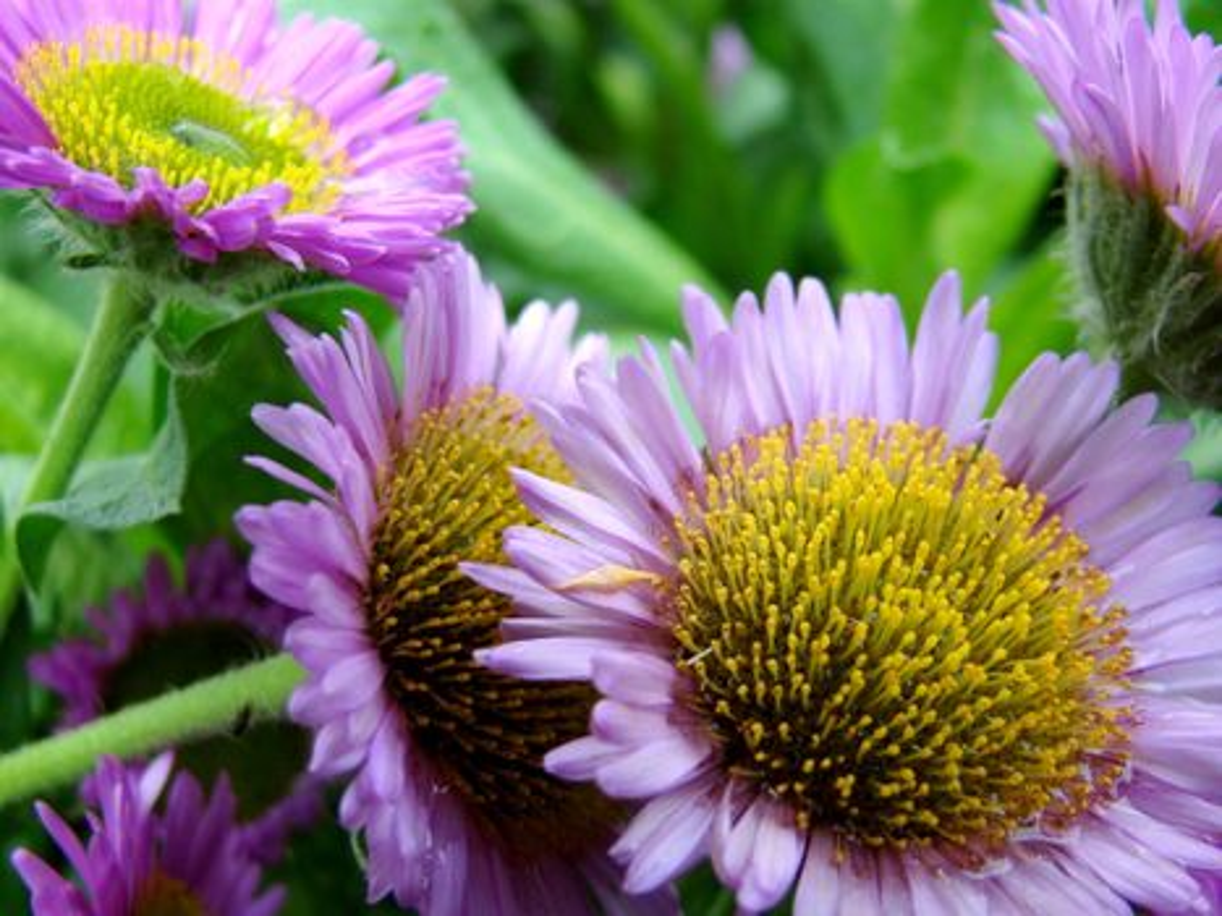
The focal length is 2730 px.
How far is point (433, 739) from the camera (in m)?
0.12
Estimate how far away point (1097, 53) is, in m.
0.13
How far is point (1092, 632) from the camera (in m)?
0.13
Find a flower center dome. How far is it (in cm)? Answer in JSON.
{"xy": [469, 616], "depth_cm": 12.8}
